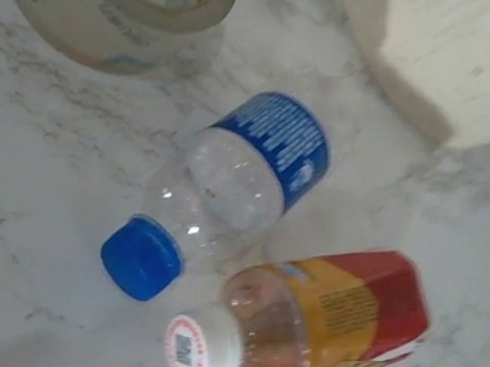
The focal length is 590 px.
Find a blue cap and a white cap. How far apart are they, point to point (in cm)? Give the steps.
Blue cap: at (141, 258), depth ≈ 22.6 cm
White cap: at (205, 337), depth ≈ 22.5 cm
Difference across the image ≈ 3.9 cm
Depth difference = 22.6 - 22.5 = 0.1 cm
Distance = √(difference across the image² + depth difference²) = √(3.9² + 0.1²) = 3.9 cm
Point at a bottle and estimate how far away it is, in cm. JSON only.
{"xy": [295, 327], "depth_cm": 24.0}
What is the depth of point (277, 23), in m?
0.383
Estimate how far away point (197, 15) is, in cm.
26.9
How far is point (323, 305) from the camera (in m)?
0.250
